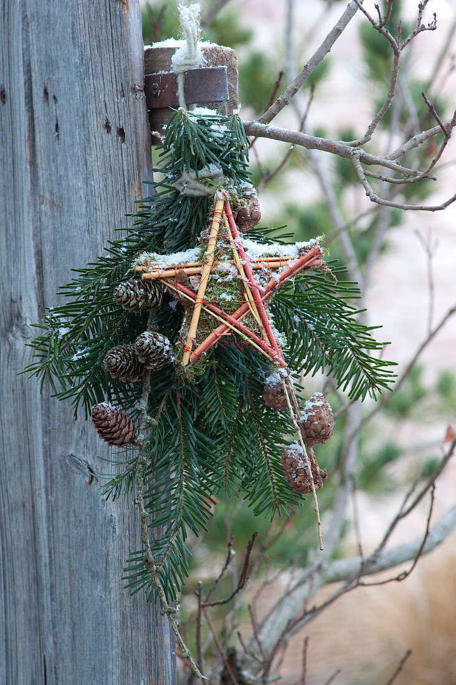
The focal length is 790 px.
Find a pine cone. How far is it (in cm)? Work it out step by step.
Pixel: (317, 420)
Opposite edges: (315, 444), (318, 392)
Span in the image = sqrt((318 - 315)^2 + (444 - 392)^2) = 52 px
Actual span ≈ 4.8 cm
Depth = focal length * actual span / span in the image = 790 * 4.8 / 52 = 72.9 cm
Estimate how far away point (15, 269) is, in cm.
96.8
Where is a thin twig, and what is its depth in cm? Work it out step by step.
Pixel: (144, 525)
Opposite edges: (149, 320), (196, 676)
Span in the image = sqrt((196 - 149)^2 + (676 - 320)^2) = 359 px
Actual span ≈ 31.8 cm
Depth = focal length * actual span / span in the image = 790 * 31.8 / 359 = 70.0 cm
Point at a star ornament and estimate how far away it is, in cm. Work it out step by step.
Pixel: (229, 285)
Opposite edges: (142, 278), (321, 263)
Span in the image = sqrt((321 - 142)^2 + (278 - 263)^2) = 180 px
Actual span ≈ 16.3 cm
Depth = focal length * actual span / span in the image = 790 * 16.3 / 180 = 71.5 cm
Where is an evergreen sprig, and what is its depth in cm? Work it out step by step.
Pixel: (229, 380)
Opposite edges: (174, 596), (195, 113)
Span in the image = sqrt((195 - 174)^2 + (596 - 113)^2) = 483 px
Actual span ≈ 48.0 cm
Depth = focal length * actual span / span in the image = 790 * 48.0 / 483 = 78.5 cm
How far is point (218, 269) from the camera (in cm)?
72.0
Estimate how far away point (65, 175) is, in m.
0.907
